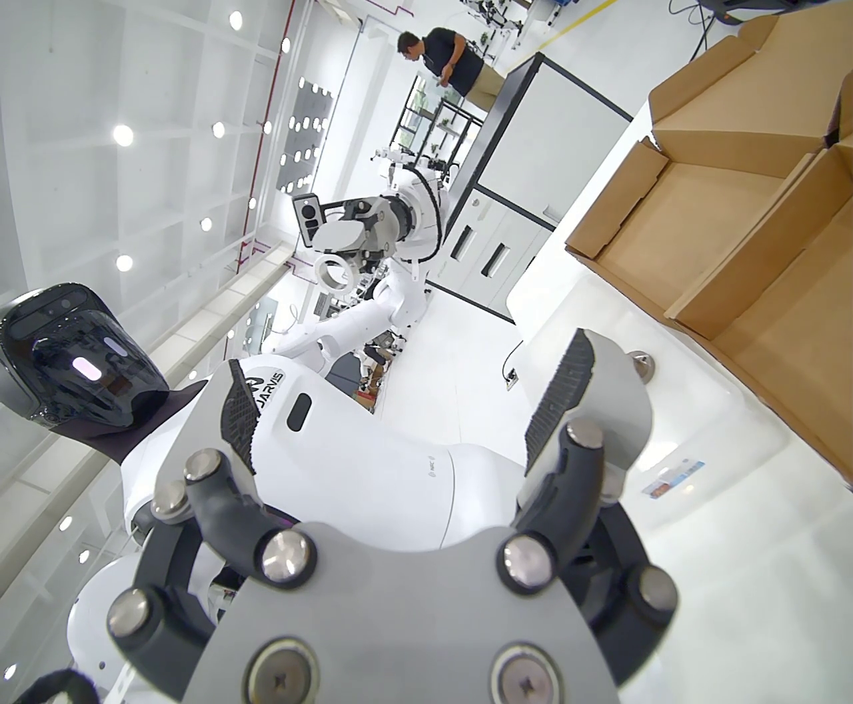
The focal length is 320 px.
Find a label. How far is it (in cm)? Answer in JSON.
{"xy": [670, 477], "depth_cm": 34.2}
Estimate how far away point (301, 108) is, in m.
6.03
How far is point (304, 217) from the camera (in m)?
0.42
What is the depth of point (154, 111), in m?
4.03
